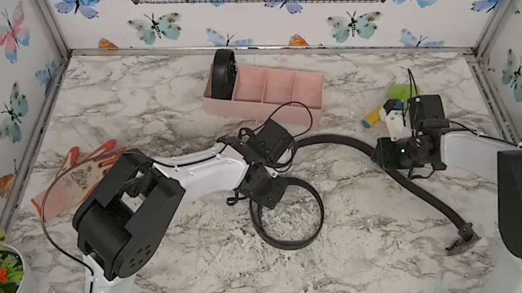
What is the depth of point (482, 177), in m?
0.624
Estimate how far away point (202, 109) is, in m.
1.103
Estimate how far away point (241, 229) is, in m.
0.909
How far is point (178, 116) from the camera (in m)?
1.096
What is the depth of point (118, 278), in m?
0.503
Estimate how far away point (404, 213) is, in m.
0.936
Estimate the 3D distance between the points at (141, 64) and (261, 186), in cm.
56.8
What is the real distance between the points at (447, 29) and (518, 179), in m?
0.789
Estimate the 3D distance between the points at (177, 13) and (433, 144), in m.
0.747
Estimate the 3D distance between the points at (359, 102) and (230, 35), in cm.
41.4
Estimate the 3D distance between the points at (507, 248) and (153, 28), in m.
0.980
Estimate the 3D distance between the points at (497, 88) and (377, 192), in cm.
52.2
